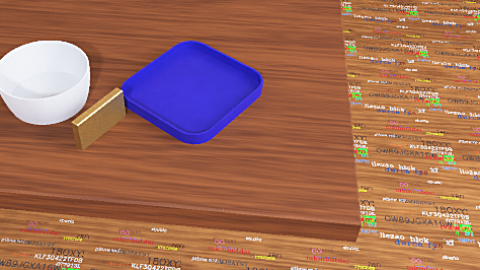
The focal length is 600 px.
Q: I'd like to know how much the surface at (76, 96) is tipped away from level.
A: Approximately 83°
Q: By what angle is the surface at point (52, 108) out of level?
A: Approximately 83°
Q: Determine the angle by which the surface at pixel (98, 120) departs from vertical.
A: Approximately 0°
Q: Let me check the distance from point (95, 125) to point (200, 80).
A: Approximately 5.2 in
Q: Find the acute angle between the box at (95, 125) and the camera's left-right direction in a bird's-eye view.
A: Approximately 55°
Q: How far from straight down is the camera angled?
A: Approximately 44°
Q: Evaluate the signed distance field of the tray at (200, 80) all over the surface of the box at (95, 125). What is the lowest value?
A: Approximately 0.4 in
